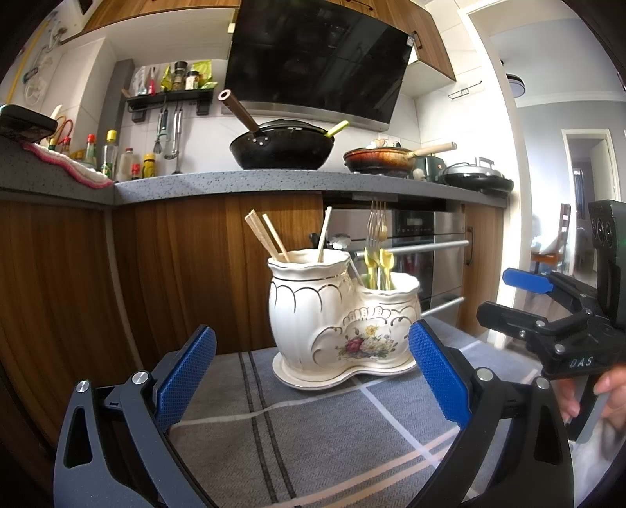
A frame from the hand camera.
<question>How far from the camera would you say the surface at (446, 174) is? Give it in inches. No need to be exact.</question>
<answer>From the lens, the surface at (446, 174) is about 35 in away.</answer>
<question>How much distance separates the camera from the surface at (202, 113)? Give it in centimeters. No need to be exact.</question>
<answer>In camera coordinates, the surface at (202, 113) has a depth of 83 cm.</answer>
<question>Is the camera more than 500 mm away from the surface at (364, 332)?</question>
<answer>no</answer>
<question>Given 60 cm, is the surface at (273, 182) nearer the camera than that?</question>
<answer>yes</answer>
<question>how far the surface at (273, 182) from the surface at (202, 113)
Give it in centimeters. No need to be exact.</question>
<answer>The straight-line distance between the surface at (273, 182) and the surface at (202, 113) is 74 cm.</answer>
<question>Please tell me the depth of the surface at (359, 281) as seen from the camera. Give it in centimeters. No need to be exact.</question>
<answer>From the viewpoint of this photo, the surface at (359, 281) is 28 cm away.</answer>
